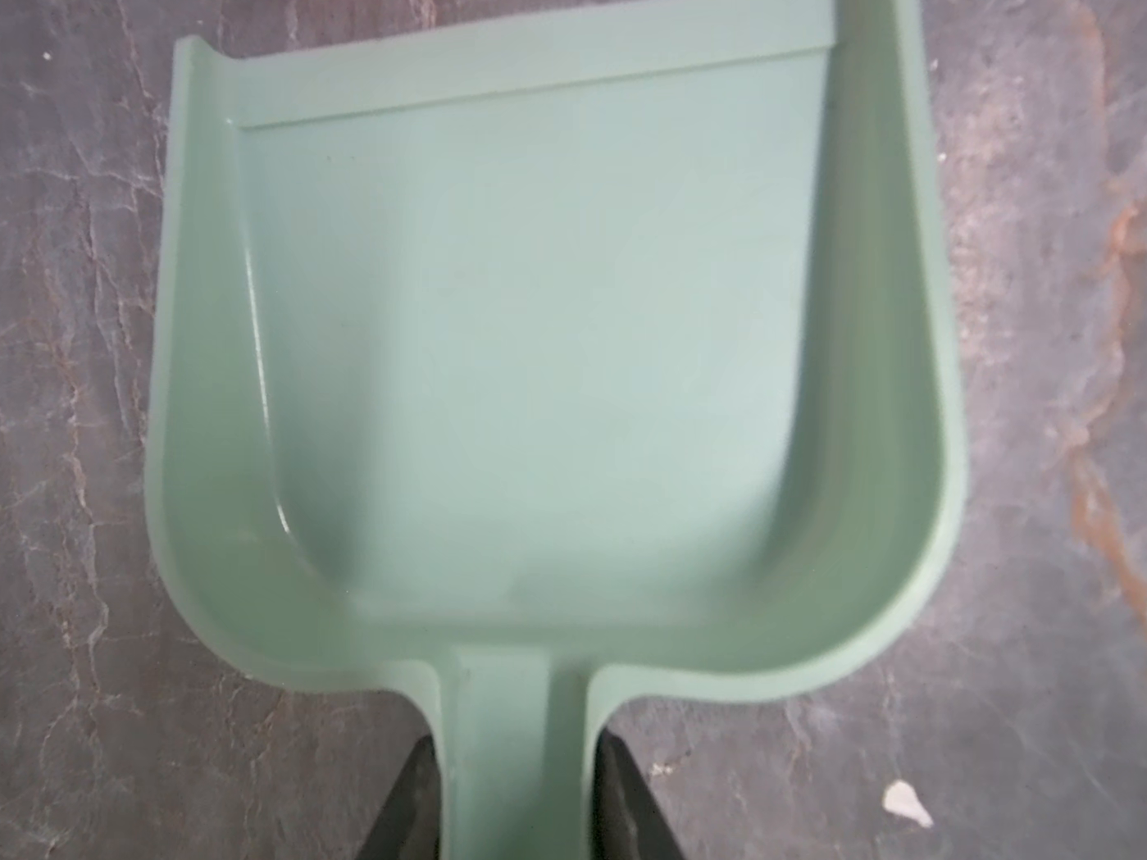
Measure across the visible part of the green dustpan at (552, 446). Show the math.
True size ≈ 13.9 cm
Edge pixels: (507, 19), (589, 788)
Size in the image = √((589 − 507)² + (788 − 19)²) = 773 px
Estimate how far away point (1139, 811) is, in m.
0.109
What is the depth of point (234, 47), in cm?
13.0
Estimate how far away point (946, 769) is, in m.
0.114
